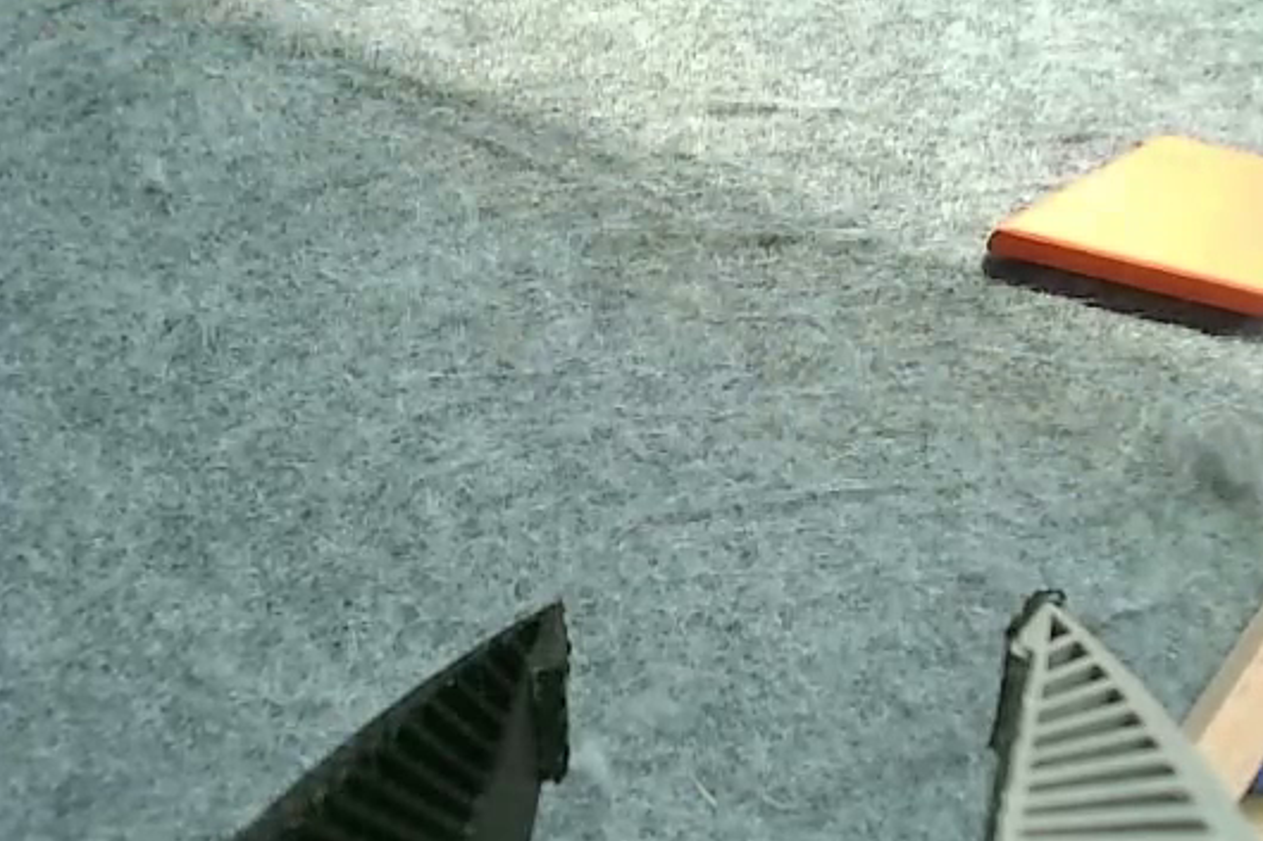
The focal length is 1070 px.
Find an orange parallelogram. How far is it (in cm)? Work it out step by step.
Location: (1218, 227)
Edges: (1177, 296), (1212, 145)
Apparent span = sqrt((1212 - 1177)**2 + (296 - 145)**2) = 155 px
True span ~ 2.7 cm
Distance = focal length * true span / apparent span = 1070 * 2.7 / 155 = 18.6 cm
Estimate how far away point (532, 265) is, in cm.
19.0
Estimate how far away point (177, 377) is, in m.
0.187
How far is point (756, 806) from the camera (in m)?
0.168
